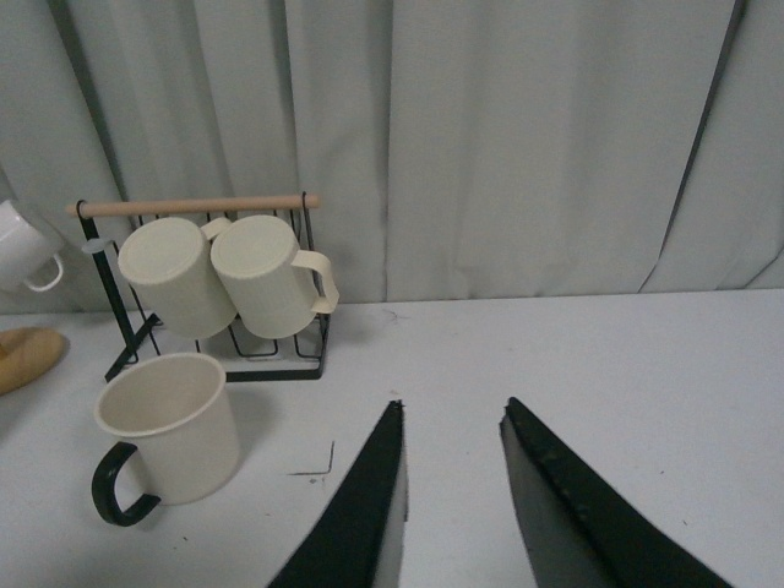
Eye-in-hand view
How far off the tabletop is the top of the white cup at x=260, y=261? 16.9 centimetres.
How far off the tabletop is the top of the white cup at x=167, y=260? 17.0 centimetres.
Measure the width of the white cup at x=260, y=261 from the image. 8.4 centimetres.
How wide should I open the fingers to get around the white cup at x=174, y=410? 8.7 centimetres.
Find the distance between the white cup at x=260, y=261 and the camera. 41.3 centimetres.
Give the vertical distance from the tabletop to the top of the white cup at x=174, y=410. 9.1 centimetres.
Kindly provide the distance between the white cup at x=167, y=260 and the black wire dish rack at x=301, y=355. 17.6 centimetres.
